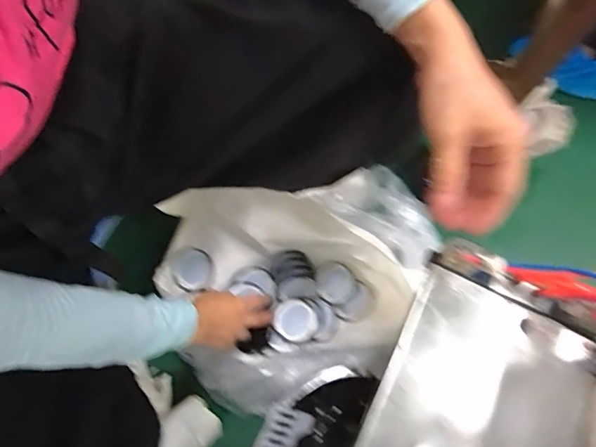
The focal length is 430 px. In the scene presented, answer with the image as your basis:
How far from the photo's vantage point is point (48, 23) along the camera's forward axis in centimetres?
26.4

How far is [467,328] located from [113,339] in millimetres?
315

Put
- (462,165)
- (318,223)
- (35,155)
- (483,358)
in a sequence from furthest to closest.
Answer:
(318,223), (483,358), (35,155), (462,165)

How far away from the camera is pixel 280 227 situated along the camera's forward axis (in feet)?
1.994

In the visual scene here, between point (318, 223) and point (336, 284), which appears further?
point (336, 284)

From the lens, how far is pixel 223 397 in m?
0.627

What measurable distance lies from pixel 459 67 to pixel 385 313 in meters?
0.462

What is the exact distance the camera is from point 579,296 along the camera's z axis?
0.372m

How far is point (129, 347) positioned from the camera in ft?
1.255

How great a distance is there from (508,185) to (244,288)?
1.491 feet

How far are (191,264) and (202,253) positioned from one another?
24 millimetres

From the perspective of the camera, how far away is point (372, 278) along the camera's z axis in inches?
27.01

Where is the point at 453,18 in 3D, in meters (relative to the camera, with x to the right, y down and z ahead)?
(0.107, -0.140, 0.296)

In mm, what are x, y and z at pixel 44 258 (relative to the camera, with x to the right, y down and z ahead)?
(-227, 31, 387)

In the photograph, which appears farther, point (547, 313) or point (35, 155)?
point (547, 313)

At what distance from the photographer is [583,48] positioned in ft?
2.621

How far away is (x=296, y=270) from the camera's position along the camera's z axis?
2.207 feet

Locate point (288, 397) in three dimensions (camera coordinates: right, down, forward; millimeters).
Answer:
(-13, 241, 599)

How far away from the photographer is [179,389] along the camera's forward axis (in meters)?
0.658

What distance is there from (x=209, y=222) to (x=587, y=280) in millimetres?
485

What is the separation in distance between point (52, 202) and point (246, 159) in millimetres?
226

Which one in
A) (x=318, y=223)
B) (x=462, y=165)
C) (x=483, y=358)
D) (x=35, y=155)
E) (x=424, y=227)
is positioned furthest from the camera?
(x=424, y=227)
